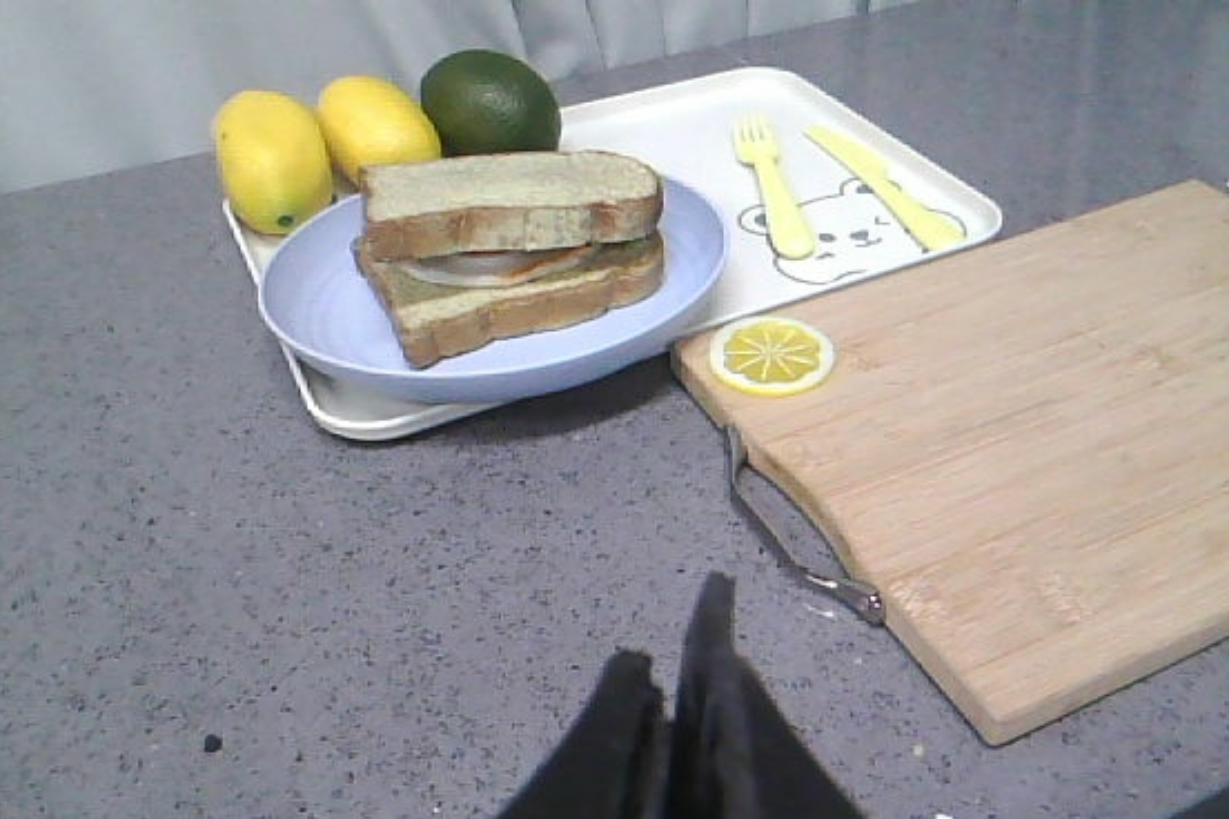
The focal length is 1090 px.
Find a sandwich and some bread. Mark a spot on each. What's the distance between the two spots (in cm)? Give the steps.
Sandwich: at (482, 250), depth ≈ 49.7 cm
Bread: at (526, 201), depth ≈ 48.7 cm
Difference in the image plane ≈ 2.9 cm
Depth difference = 49.7 − 48.7 = 1.0 cm
Straight-line distance = √(difference in the image plane² + depth difference²) = √(2.9² + 1.0²) = 3.1 cm
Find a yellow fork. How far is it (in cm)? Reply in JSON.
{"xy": [755, 143], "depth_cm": 67.7}
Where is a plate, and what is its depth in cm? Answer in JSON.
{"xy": [319, 306], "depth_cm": 54.2}
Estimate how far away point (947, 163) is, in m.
0.673
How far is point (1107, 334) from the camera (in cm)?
50.1
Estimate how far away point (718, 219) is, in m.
0.541
